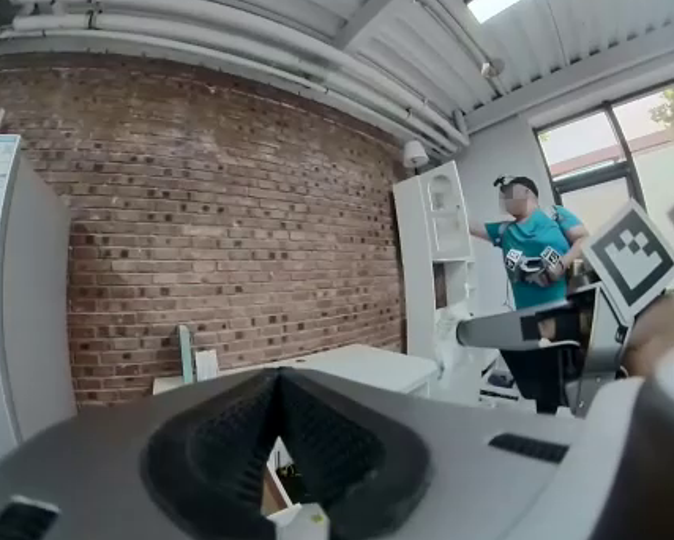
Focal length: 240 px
Does the gap between the lens and point x=155, y=414 exceed 4 in? Format: JSON
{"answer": false}

For this image, is the camera closer to point x=270, y=341 or not, when compared with point x=322, y=259? Format: JSON
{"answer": true}

Point x=177, y=221 or point x=264, y=362, farther from camera? Format: JSON
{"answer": "point x=264, y=362"}

How much distance separates the camera from point x=250, y=150? (in inches) Format: JSON
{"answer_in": 46.6}

What's the distance to point x=114, y=144 from the camera position? (in inches) Format: JSON
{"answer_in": 27.3}

